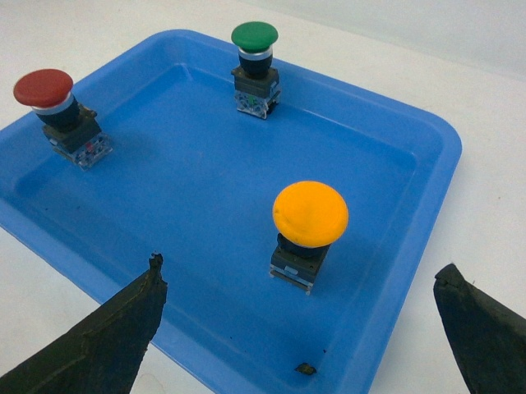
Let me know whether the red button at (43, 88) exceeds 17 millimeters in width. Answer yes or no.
yes
